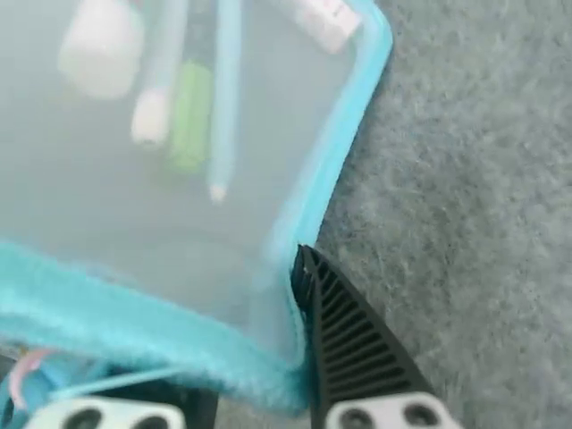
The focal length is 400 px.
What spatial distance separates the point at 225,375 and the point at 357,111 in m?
0.135

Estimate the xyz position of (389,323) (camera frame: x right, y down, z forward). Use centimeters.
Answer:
(4.7, 5.4, 20.0)

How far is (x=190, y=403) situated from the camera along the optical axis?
0.075 m

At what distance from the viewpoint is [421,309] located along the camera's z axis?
0.672ft

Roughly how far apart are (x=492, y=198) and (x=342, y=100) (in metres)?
0.103

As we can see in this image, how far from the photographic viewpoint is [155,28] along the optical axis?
0.555ft

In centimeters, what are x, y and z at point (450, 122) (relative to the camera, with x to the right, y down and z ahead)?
(8.5, -5.0, 21.9)

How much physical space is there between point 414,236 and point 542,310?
8.4 centimetres

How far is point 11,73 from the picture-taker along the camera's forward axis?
0.501ft

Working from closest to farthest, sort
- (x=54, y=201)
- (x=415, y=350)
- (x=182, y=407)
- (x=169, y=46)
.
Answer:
(x=182, y=407) < (x=54, y=201) < (x=169, y=46) < (x=415, y=350)

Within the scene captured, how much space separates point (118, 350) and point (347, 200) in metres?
0.142

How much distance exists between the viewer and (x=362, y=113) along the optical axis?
18.7cm

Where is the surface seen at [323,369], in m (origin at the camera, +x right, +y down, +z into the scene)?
(0.006, 0.032, 0.084)

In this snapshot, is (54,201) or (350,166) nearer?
(54,201)

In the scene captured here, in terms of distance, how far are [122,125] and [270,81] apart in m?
0.064

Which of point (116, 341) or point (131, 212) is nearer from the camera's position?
point (116, 341)

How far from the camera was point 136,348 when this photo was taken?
7.8 cm

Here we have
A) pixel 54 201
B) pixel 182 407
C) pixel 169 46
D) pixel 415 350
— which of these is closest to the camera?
pixel 182 407

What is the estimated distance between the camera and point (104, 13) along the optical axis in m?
0.166

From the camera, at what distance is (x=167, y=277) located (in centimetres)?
14.9

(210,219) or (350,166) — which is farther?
(350,166)

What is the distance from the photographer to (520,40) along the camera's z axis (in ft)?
0.773

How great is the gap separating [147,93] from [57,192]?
0.171 feet
